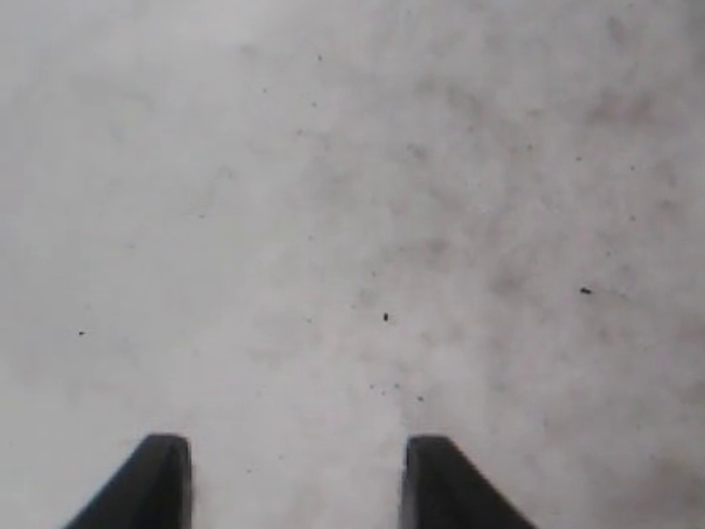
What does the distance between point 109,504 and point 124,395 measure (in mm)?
165

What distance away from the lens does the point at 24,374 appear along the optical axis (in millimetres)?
263

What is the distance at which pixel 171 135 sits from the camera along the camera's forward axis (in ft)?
0.817

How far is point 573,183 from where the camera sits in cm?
21.3

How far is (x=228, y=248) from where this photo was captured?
24.2 cm

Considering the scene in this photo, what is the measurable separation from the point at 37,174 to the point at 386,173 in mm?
115

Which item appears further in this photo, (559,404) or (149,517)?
(559,404)

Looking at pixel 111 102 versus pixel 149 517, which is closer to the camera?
pixel 149 517

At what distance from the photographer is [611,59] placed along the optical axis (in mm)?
211

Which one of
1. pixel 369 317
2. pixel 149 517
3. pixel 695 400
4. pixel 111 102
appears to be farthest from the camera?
pixel 111 102

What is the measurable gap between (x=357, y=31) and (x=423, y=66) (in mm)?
21

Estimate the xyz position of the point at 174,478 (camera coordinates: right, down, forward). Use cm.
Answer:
(-2.1, 2.6, 10.1)

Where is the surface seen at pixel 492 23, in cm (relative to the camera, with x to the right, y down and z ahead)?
(3.6, -6.2, 22.0)

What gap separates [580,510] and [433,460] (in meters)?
0.118

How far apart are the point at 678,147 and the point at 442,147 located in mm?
56

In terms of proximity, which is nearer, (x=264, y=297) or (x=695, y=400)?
(x=695, y=400)

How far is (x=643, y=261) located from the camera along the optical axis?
8.16 inches

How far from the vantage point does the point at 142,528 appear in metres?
0.088

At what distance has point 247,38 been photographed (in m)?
0.242

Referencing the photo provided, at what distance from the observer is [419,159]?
0.225 metres

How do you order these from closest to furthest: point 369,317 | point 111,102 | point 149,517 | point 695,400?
point 149,517 → point 695,400 → point 369,317 → point 111,102

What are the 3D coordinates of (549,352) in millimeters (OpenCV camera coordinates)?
(49, 22, 214)

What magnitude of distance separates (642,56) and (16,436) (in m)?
0.212
